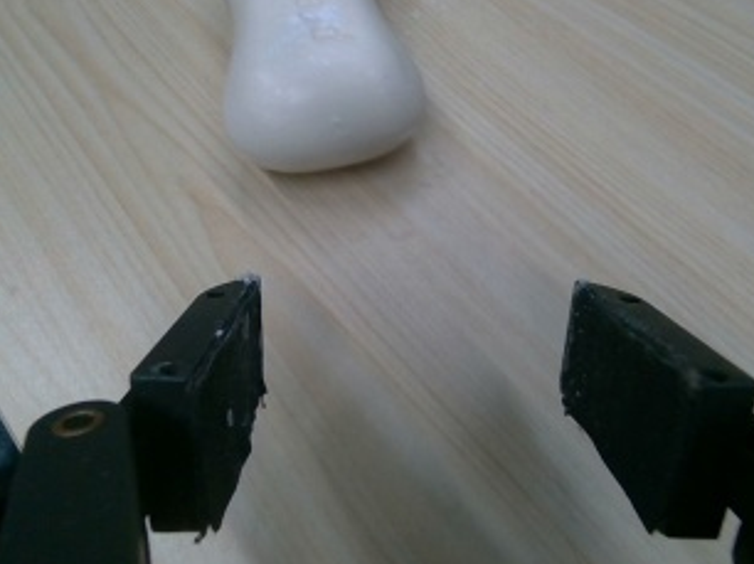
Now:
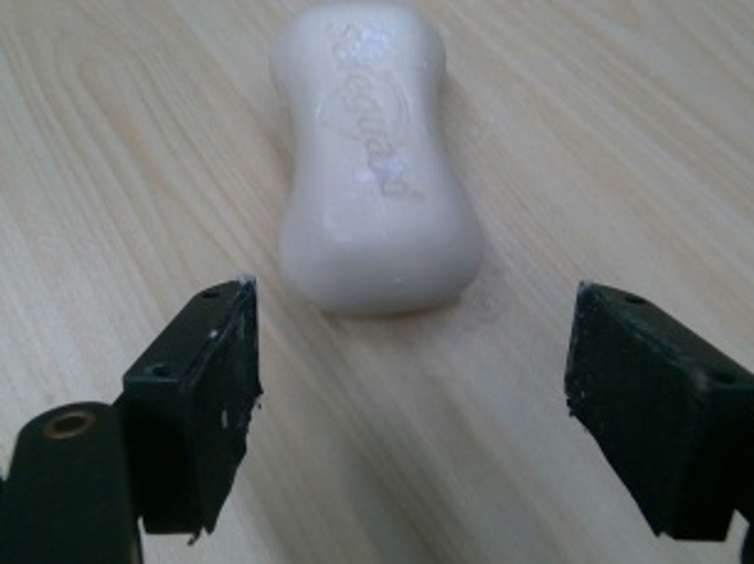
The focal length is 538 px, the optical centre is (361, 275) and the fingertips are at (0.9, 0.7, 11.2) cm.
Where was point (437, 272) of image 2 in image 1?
[374, 105]
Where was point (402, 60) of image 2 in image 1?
out of view
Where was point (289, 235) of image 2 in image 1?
[229, 98]
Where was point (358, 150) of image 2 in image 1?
[288, 4]
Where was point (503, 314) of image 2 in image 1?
[458, 167]
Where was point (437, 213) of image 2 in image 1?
[369, 50]
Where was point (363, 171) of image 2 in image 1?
[293, 21]
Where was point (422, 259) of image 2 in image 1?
[358, 95]
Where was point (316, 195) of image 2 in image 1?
[249, 50]
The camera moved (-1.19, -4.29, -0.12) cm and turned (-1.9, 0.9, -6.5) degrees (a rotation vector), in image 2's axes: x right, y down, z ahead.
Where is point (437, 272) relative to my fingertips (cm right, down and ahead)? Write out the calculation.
In image 1: (374, 105)
Lens distortion: small
Without the rotation = (374, 105) rotated by (1.9, -0.9, 6.5) degrees = (386, 87)
Shift in y = 87 - 272 = -185 px
Pixels from centre = 87 - 275 = -188 px
Depth = (focal length * move down - pixels from centre * move ahead) / shift = (538 * (-4.29) - (-188) * (-0.12)) / (-185) = (-2308.02 - 22.56) / (-185) = -2330.58 / (-185) = 12.6 cm
Right of the camera = (x - centre x) * depth / focal length = (437 - 361) * 12.6 / 538 = 1.8 cm
Down from the camera = (y - centre y) * depth / focal length = (272 - 275) * 12.6 / 538 = -0.1 cm
From the fingertips = (right, down, depth) - fingertips = (1.8, -0.1, 12.6) - (0.9, 0.7, 11.2) = (0.9, -0.8, 1.4) cm
Between the fingers? no
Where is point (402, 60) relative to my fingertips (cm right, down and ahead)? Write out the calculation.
In image 1: out of view, so can't triangulate
Depth by eye ≈ 14.2 cm
Right of the camera = (x - centre x) * depth / focal length = (402 - 361) * 14.2 / 538 = 1.1 cm
Down from the camera = (y - centre y) * depth / focal length = (60 - 275) * 14.2 / 538 = -5.7 cm
From the fingertips = (right, down, depth) - fingertips = (1.1, -5.7, 14.2) - (0.9, 0.7, 11.2) = (0.2, -6.4, 3.0) cm
Between the fingers? no
